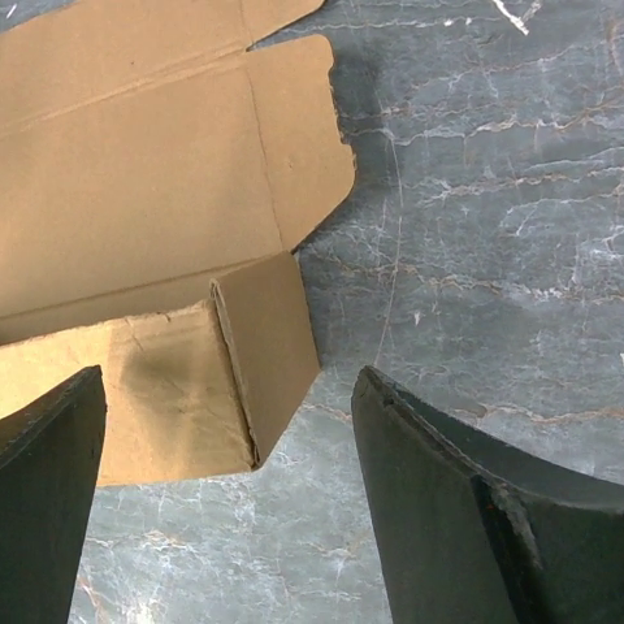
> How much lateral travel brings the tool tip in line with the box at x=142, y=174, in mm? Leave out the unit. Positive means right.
-40
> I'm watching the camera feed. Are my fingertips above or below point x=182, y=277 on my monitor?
below
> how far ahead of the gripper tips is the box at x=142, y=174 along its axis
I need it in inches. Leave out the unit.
5.1
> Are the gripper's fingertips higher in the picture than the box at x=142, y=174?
no
